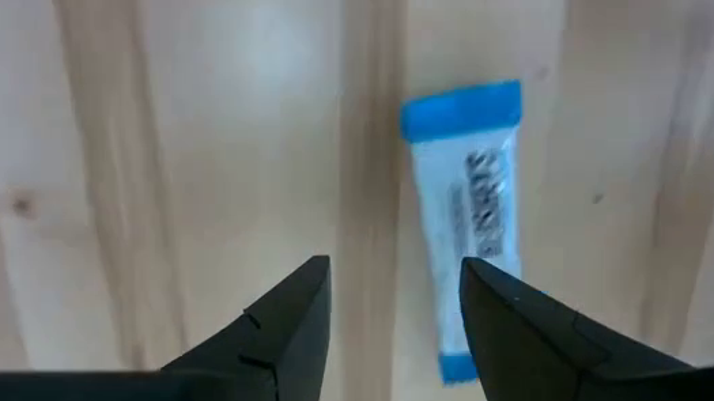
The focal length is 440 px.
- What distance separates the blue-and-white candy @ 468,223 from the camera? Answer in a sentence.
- The z-distance from the camera to the blue-and-white candy @ 468,223 is 12.5 cm.
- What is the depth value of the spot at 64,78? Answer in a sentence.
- The spot at 64,78 appears at a camera distance of 13.2 cm.
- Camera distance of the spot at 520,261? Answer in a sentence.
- The estimated depth of the spot at 520,261 from the camera is 14.2 cm.
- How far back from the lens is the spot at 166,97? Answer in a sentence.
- From the lens, the spot at 166,97 is about 13.3 cm away.
